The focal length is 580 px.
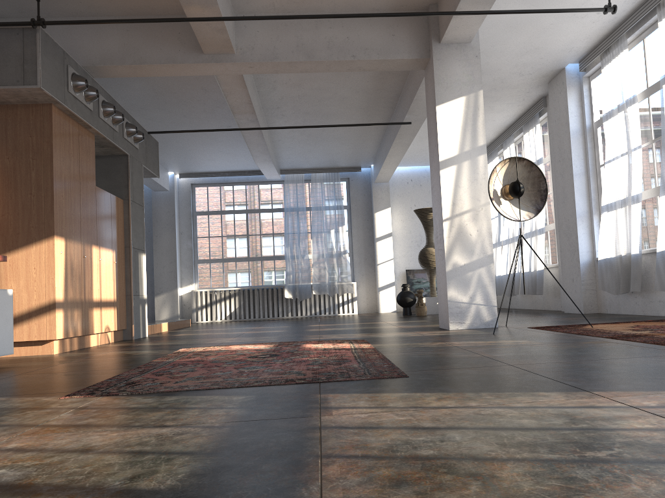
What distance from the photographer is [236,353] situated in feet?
15.9

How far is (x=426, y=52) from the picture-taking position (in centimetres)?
714

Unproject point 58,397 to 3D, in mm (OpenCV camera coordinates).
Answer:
(-1539, 703, 2963)

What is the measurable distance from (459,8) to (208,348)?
14.4ft

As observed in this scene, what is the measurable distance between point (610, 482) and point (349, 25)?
22.3 ft

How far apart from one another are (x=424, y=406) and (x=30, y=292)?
5.38 metres

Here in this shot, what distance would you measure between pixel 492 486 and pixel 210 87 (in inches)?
359

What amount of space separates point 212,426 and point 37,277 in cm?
498

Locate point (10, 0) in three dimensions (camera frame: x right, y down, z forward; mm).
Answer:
(-3894, -2932, 6462)

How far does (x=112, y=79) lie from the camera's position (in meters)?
8.81

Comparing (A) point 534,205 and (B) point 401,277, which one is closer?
(A) point 534,205

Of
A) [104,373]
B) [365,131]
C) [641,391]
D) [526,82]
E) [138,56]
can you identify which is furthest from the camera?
[365,131]

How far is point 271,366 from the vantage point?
12.6 feet

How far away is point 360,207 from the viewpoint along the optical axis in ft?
51.8

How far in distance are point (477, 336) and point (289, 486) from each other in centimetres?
438

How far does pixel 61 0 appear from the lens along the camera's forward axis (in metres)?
6.52

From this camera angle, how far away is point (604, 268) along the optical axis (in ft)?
27.6

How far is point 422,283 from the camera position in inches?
614

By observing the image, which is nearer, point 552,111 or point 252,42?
point 252,42

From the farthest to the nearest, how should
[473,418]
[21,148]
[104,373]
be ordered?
1. [21,148]
2. [104,373]
3. [473,418]

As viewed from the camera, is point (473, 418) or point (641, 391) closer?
point (473, 418)

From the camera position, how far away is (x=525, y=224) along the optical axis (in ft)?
38.6

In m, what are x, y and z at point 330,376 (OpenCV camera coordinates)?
(-0.15, 0.64, 3.22)
